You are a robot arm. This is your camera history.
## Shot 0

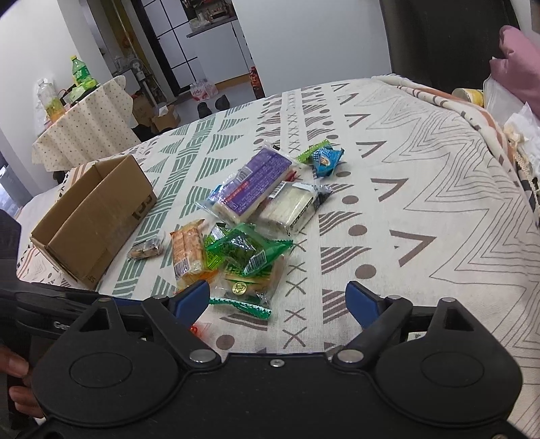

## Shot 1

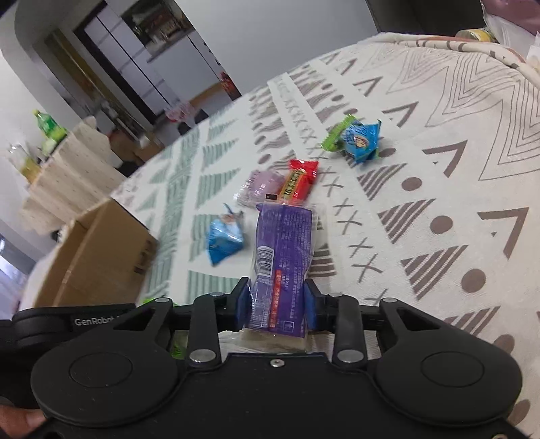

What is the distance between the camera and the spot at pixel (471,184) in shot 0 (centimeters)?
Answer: Approx. 19.6 cm.
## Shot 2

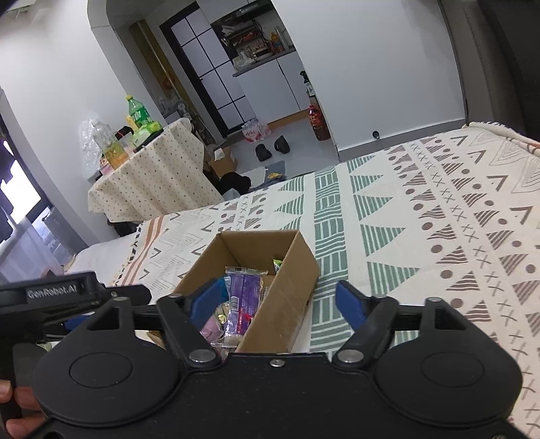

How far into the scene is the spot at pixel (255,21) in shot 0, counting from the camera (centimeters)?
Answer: Approx. 107.9 cm.
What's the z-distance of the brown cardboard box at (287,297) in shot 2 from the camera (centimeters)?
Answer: Approx. 28.6 cm.
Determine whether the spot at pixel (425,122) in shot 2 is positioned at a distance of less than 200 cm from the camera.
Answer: Yep.
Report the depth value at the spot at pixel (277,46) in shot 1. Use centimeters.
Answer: Approx. 114.9 cm.
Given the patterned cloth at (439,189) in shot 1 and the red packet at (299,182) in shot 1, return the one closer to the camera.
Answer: The patterned cloth.
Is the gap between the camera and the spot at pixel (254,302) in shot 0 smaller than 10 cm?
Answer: Nope.
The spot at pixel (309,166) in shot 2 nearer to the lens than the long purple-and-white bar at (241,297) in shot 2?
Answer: Nope.
